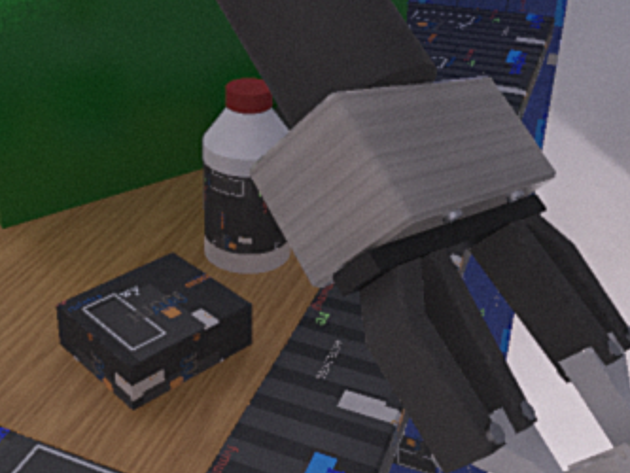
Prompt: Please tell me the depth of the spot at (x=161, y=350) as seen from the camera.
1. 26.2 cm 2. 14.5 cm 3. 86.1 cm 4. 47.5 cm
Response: 4.

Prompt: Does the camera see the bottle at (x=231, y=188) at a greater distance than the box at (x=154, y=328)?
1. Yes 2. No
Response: 1.

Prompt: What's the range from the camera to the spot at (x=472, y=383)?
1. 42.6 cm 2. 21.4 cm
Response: 2.

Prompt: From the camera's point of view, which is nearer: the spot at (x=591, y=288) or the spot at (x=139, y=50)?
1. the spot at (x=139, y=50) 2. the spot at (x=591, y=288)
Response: 2.

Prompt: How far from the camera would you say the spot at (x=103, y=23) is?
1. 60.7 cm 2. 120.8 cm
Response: 1.

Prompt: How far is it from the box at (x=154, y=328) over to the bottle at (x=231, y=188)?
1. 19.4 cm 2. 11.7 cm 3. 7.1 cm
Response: 2.

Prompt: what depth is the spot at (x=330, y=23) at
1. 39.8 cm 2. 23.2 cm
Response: 2.

